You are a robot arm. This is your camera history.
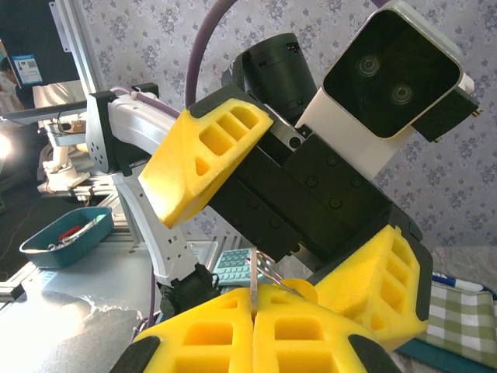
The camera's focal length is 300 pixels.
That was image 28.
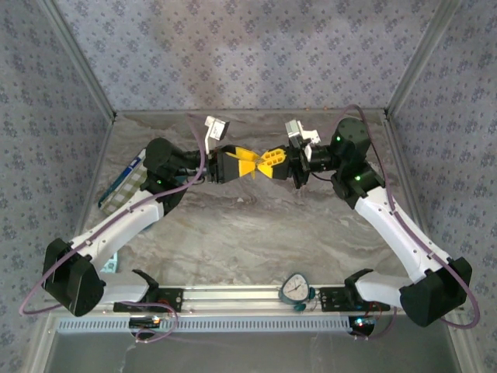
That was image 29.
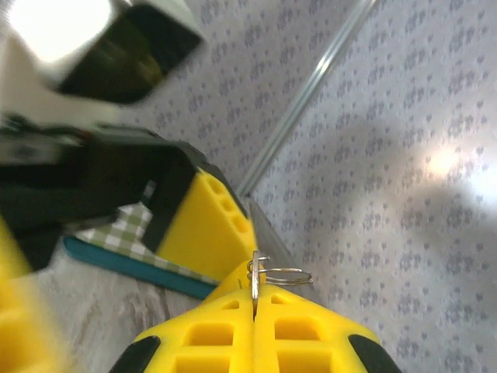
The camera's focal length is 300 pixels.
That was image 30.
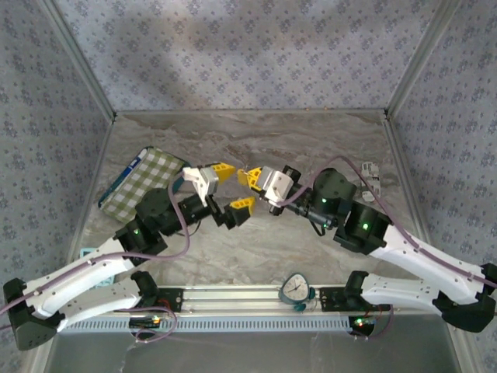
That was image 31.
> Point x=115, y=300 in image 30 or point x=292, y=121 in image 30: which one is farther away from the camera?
point x=292, y=121 in image 30
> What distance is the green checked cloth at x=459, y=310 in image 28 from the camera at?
0.542 m
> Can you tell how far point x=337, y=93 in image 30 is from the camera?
0.804 m
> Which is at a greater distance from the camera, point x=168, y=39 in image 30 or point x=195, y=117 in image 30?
point x=195, y=117 in image 30
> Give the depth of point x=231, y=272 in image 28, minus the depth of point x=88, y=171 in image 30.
0.566 m
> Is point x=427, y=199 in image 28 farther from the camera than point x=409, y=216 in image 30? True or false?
true
